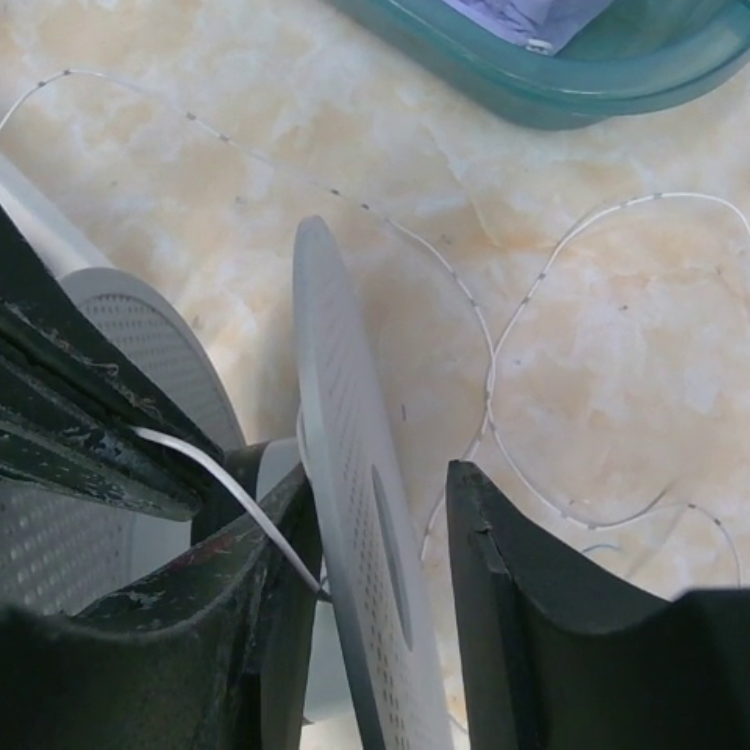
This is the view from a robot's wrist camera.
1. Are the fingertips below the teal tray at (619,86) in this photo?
yes
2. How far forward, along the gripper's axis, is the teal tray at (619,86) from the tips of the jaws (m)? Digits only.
0.15
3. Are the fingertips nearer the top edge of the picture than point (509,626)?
yes
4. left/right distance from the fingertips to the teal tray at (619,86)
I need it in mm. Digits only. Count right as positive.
79
